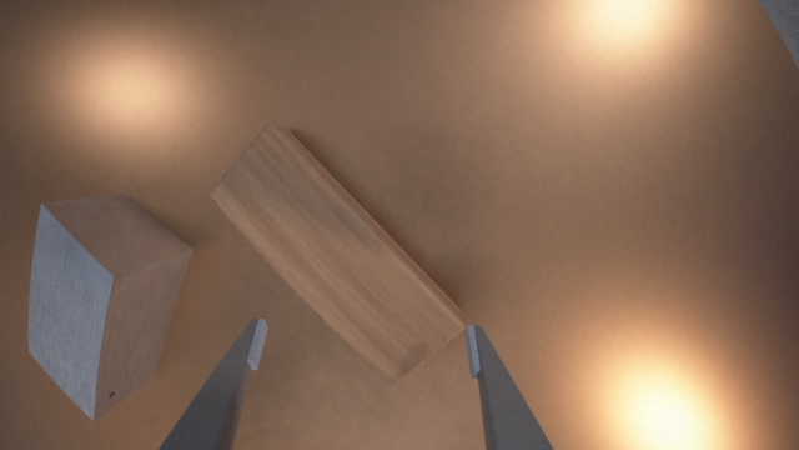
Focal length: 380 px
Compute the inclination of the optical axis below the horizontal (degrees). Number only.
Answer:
81
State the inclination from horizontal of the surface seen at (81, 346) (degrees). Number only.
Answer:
0
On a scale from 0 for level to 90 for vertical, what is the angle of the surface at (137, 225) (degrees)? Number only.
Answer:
90
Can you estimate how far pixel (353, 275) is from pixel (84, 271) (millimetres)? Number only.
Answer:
124
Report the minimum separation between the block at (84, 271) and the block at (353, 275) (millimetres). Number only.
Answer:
40
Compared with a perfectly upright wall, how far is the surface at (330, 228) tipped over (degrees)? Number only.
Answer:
90
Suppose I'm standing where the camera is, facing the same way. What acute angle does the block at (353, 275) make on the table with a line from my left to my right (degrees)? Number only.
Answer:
46
